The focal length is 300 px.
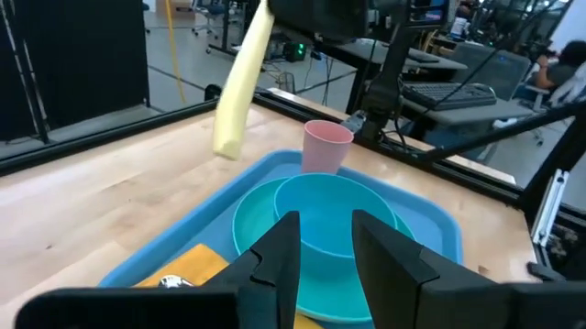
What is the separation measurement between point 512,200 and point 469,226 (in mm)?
189

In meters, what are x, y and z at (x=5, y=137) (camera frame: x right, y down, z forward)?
(-1.842, -0.170, 1.910)

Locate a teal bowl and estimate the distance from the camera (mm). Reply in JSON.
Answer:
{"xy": [330, 215], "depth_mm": 425}

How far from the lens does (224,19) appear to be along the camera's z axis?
5.150 meters

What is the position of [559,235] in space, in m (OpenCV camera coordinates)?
(0.577, 0.155, 0.627)

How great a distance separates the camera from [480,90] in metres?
1.244

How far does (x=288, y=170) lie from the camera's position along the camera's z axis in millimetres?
577

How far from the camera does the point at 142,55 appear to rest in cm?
265.0

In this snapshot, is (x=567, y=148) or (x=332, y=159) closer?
(x=332, y=159)

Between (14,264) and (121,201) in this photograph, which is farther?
(121,201)

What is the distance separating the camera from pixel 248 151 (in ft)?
2.047

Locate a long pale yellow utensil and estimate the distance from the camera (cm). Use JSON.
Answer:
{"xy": [240, 83], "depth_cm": 16.3}

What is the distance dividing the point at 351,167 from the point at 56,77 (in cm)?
233.9

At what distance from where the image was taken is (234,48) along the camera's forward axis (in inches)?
205.58

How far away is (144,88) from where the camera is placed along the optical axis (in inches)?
110.46

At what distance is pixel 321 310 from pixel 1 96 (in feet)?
7.933

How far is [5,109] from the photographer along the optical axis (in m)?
1.855

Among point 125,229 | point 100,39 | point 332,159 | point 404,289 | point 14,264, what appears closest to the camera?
point 404,289

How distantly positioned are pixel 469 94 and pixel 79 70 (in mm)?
2524
